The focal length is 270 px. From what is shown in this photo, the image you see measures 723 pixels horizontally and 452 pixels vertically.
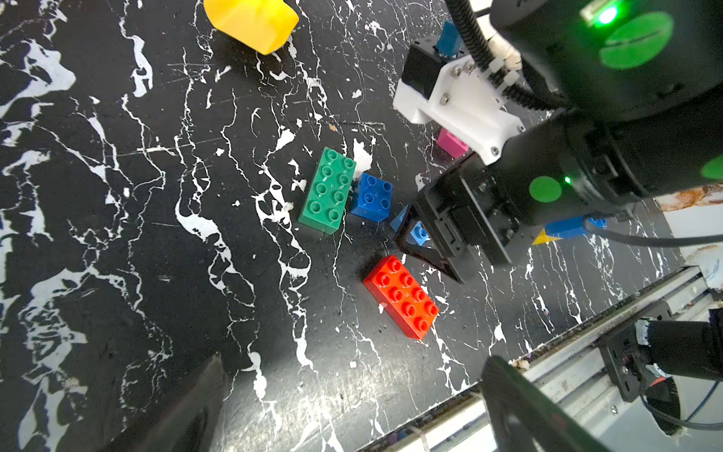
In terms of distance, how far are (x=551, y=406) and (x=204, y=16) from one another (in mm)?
333

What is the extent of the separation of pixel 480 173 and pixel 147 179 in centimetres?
22.5

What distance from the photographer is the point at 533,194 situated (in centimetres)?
14.5

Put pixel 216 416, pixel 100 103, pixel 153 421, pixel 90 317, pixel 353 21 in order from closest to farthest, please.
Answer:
pixel 153 421
pixel 216 416
pixel 90 317
pixel 100 103
pixel 353 21

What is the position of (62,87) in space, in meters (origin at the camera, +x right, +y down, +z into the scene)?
(-0.206, -0.090, 0.175)

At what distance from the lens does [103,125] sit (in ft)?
0.590

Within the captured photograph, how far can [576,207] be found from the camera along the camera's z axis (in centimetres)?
13.5

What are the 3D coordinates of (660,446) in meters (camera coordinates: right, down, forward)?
(0.372, 0.257, 0.345)

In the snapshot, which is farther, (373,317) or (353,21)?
(353,21)

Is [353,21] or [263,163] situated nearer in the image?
[263,163]

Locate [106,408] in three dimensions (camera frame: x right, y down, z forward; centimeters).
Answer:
(-14.5, 9.7, 14.9)

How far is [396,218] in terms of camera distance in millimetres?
254

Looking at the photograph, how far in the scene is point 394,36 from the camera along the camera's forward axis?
331 millimetres

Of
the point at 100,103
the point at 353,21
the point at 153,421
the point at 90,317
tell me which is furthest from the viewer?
the point at 353,21

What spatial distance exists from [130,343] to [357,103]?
262 millimetres

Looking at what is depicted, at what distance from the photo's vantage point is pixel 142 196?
7.10 inches

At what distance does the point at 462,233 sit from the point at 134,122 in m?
0.244

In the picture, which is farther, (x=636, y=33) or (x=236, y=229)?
(x=236, y=229)

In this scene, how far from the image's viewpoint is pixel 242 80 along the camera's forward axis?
23.1cm

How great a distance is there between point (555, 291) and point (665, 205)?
42.1cm

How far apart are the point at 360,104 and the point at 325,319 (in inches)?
8.06

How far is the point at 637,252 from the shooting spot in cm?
45.2

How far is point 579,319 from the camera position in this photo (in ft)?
1.139
